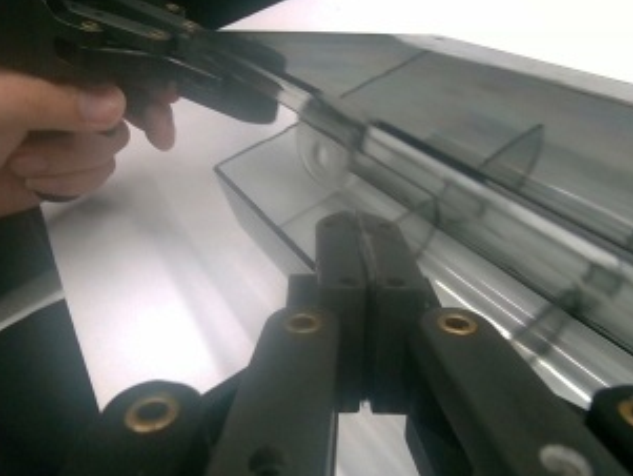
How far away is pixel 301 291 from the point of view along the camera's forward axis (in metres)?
0.085

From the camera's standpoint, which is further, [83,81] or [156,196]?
[156,196]

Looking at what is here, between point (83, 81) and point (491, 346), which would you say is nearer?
point (491, 346)

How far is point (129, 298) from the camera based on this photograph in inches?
8.30

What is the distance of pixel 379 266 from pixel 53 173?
196 millimetres

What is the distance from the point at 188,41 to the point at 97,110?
0.146ft

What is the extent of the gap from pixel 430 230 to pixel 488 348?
13.2 centimetres

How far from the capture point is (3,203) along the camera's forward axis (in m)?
0.228

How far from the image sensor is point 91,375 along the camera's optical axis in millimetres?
186

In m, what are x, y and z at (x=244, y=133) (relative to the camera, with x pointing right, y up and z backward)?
(-0.045, 0.066, -0.289)

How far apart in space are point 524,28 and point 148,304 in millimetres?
299

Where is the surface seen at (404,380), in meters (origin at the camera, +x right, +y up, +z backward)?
(0.015, -0.024, -0.076)

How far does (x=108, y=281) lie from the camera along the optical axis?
0.729 feet

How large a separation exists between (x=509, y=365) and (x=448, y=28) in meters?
0.335

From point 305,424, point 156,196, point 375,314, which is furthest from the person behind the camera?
point 156,196

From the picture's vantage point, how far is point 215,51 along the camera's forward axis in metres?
0.163

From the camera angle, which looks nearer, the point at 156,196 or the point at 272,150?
the point at 272,150

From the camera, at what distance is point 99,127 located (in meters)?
0.181

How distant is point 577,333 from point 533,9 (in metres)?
0.279

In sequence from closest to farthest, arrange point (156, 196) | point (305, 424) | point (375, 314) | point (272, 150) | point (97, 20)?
point (305, 424) → point (375, 314) → point (97, 20) → point (272, 150) → point (156, 196)

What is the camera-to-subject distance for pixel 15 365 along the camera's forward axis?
0.279 metres

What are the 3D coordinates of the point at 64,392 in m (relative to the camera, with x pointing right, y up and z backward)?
(-0.143, -0.088, -0.258)

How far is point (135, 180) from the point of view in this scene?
0.924ft
